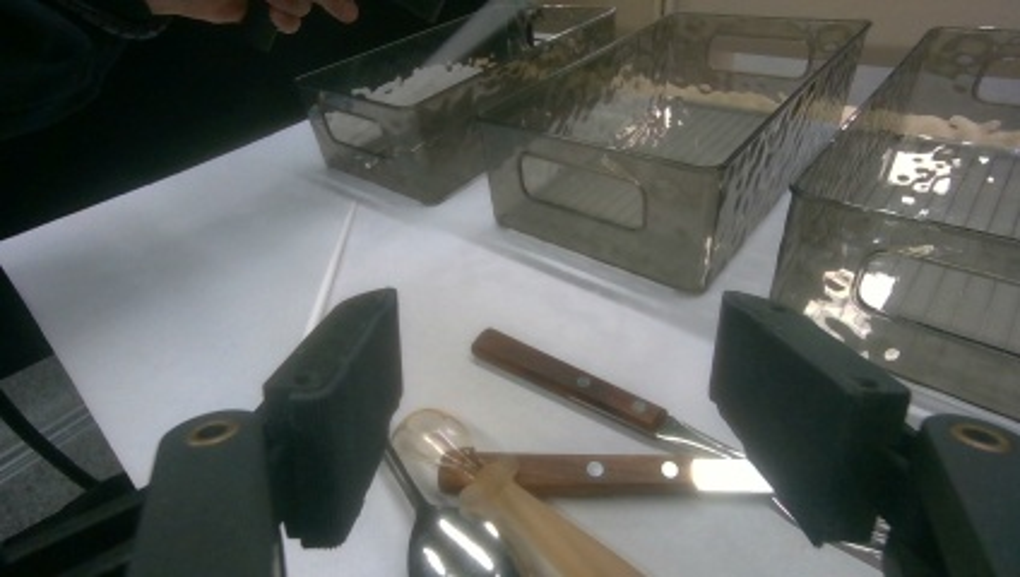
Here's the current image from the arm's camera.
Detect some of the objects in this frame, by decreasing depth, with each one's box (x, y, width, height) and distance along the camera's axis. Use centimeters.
1. clear gray plastic bin: [298, 5, 318, 199]; 35.4 cm
2. clear gray plastic bin: [479, 12, 389, 279]; 33.3 cm
3. wooden handled knife: [438, 452, 334, 46]; 20.0 cm
4. clear gray plastic bin: [772, 29, 248, 389]; 19.2 cm
5. metal spoon: [385, 445, 135, 132]; 18.0 cm

